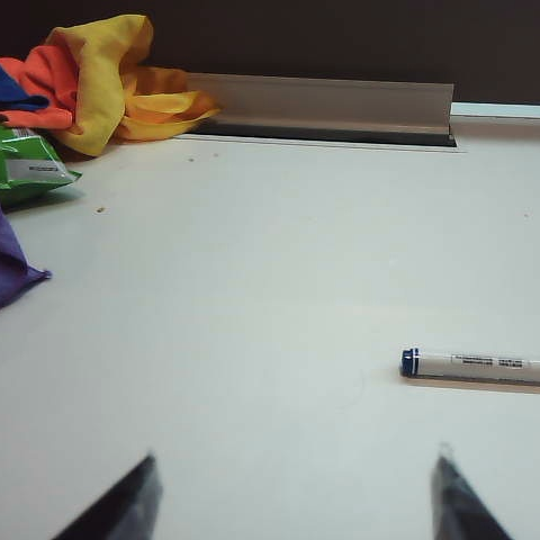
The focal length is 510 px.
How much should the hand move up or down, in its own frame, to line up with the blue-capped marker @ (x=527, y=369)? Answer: 115 mm down
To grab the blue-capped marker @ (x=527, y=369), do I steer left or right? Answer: Right
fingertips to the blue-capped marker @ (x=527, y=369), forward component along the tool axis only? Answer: 170 mm
